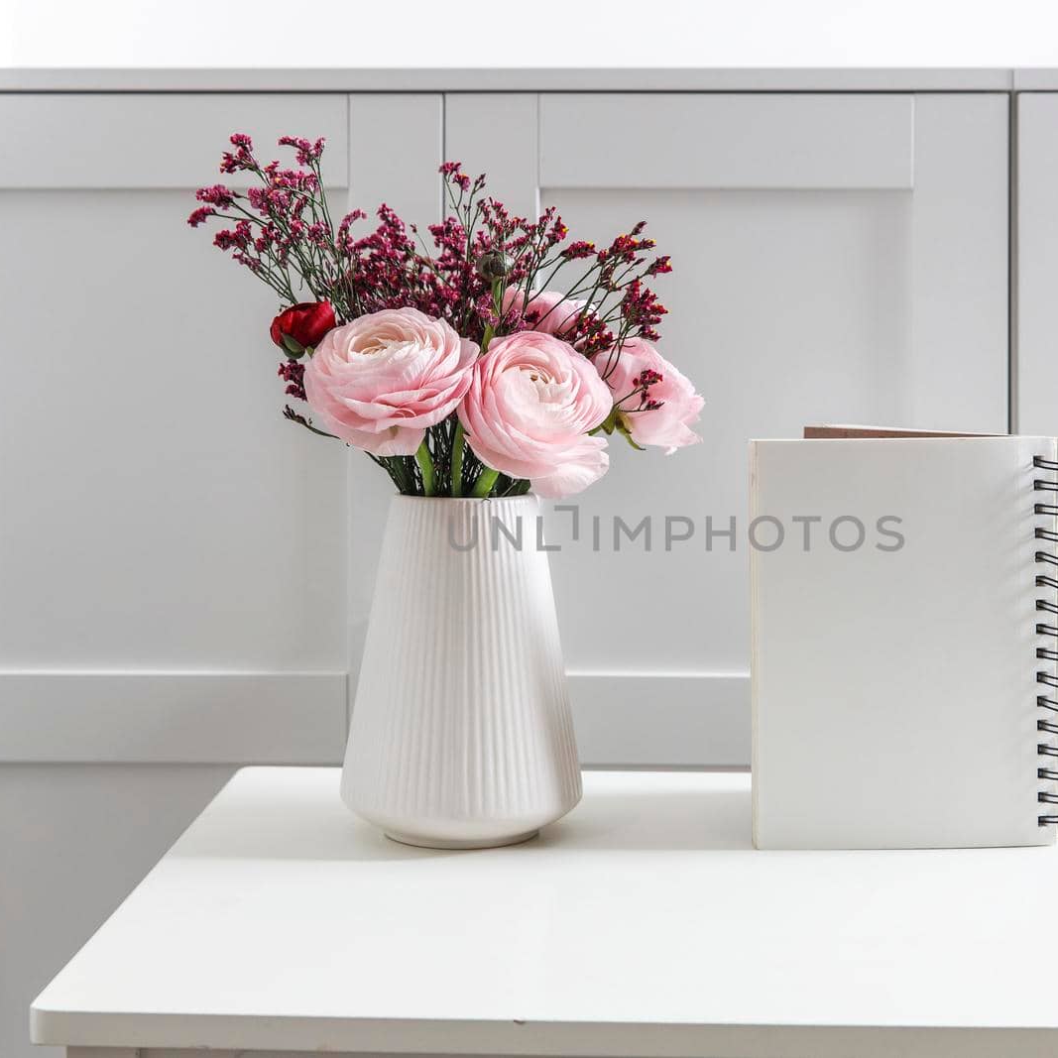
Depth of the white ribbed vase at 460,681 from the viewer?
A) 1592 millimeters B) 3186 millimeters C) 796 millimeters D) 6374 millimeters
C

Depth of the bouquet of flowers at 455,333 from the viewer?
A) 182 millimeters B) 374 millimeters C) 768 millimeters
C

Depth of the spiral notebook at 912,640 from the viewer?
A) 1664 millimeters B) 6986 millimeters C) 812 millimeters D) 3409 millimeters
C

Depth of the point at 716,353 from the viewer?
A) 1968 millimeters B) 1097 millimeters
B

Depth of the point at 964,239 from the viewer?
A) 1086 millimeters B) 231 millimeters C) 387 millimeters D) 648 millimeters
A

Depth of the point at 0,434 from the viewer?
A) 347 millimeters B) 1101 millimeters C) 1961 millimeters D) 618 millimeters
B

